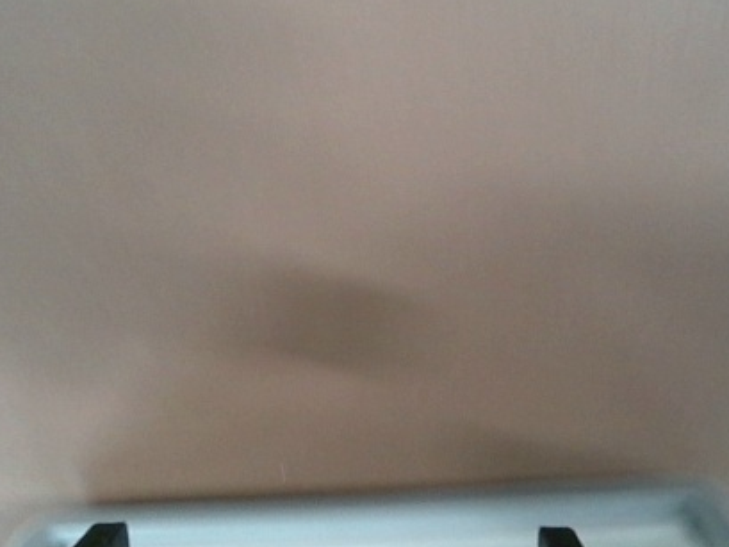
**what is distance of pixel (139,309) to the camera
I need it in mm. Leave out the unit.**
258

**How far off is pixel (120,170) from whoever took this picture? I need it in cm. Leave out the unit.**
23.9

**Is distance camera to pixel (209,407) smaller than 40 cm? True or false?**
true

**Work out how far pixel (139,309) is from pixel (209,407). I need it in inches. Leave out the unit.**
1.9

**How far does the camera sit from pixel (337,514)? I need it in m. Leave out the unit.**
0.271

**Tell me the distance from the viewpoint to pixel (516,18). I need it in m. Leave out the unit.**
0.214

